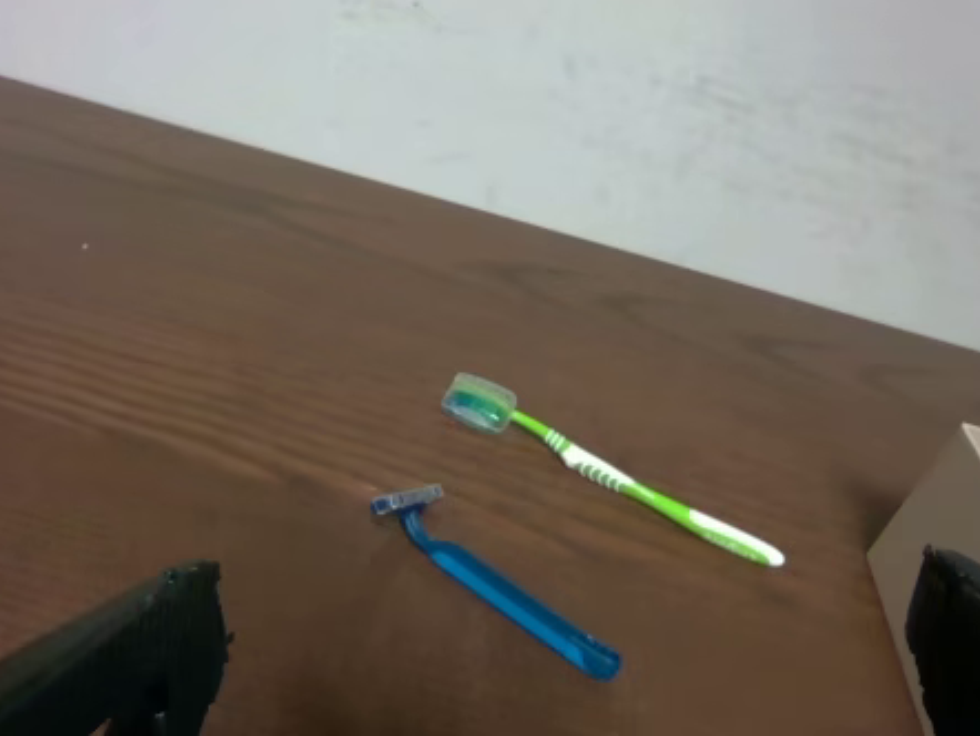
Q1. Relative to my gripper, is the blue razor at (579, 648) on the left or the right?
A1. Easy: right.

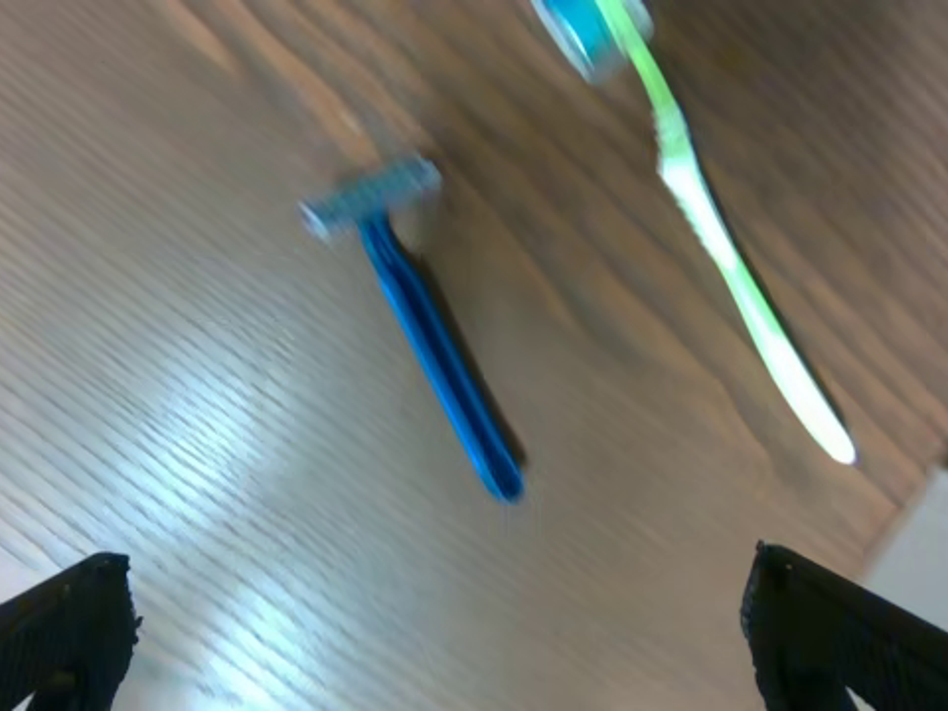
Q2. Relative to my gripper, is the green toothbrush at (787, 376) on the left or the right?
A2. Easy: right.

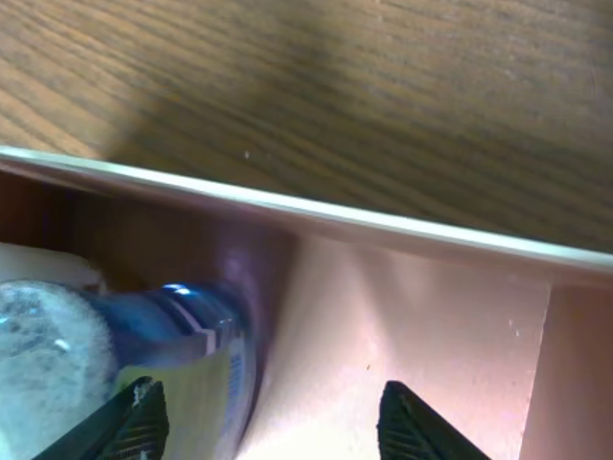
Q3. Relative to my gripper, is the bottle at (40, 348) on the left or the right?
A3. Easy: left.

